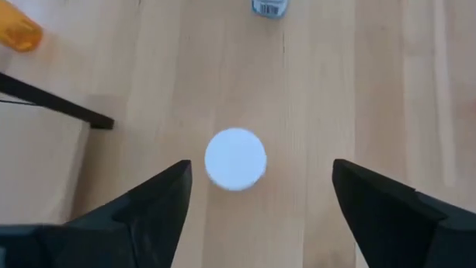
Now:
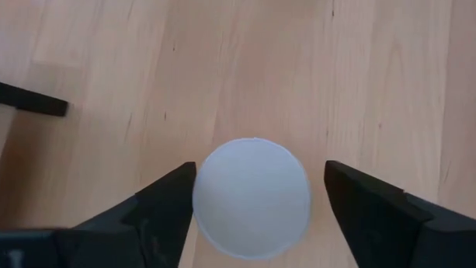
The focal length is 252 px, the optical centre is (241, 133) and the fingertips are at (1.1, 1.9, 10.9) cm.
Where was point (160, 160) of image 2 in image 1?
[180, 154]
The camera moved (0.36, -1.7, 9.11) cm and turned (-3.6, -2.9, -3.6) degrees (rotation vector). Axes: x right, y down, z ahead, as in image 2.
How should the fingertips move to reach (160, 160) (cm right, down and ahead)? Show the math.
Same point in image 1: (180, 154)
Lens distortion: small
Without the rotation = (180, 154) rotated by (3.6, 2.9, 3.6) degrees = (193, 135)
Shift in x = 193 - 160 = 33 px
Pixels from centre = 193 - 241 = -48 px
Depth = (focal length * move right - pixels from centre * move ahead) / shift = (252 * 0.36 - (-48) * 9.11) / 33 = (90.72 - (-437.28)) / 33 = 528 / 33 = 16.0 cm
Right of the camera = (x - centre x) * depth / focal length = (160 - 241) * 16.0 / 252 = -5.1 cm
Down from the camera = (y - centre y) * depth / focal length = (160 - 133) * 16.0 / 252 = 1.7 cm
From the fingertips = (right, down, depth) - fingertips = (-5.1, 1.7, 16.0) - (1.1, 1.9, 10.9) = (-6.2, -0.2, 5.1) cm
Would the fingertips close on that exact spot? no
